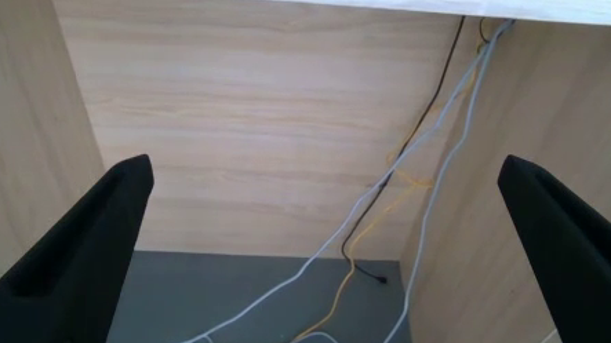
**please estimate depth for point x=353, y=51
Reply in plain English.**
The picture puts point x=353, y=51 at a depth of 82 cm.

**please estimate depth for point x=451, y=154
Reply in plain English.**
The picture puts point x=451, y=154 at a depth of 93 cm.

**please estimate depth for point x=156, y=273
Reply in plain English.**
The picture puts point x=156, y=273 at a depth of 116 cm.

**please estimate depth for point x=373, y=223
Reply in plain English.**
The picture puts point x=373, y=223 at a depth of 113 cm.

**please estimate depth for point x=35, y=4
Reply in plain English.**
The picture puts point x=35, y=4 at a depth of 72 cm.

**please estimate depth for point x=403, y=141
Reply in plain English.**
The picture puts point x=403, y=141 at a depth of 96 cm.

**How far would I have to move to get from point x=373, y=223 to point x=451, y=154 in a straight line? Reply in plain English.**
The actual distance between point x=373, y=223 and point x=451, y=154 is close to 28 cm.

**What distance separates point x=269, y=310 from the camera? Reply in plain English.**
Point x=269, y=310 sits 111 cm from the camera.

